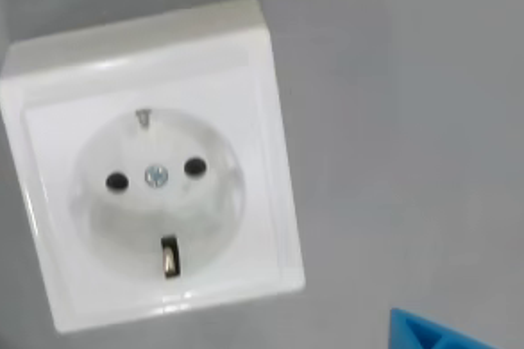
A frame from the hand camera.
The span of the square white plastic wall socket from edge to edge is 6.0 centimeters.
